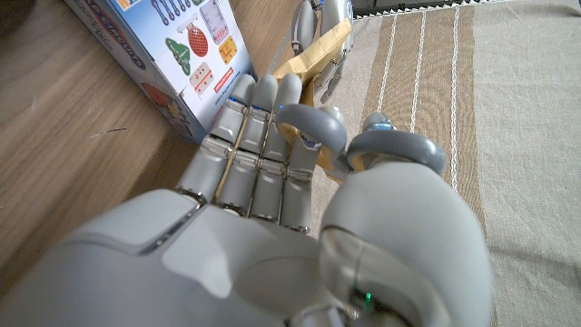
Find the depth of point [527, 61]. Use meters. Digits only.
0.615
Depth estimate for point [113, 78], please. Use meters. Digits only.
0.242
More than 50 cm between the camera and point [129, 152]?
No.
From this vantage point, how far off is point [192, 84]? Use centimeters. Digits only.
26.7
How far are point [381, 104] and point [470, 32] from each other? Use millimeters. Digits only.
404
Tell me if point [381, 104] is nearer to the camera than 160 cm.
Yes.
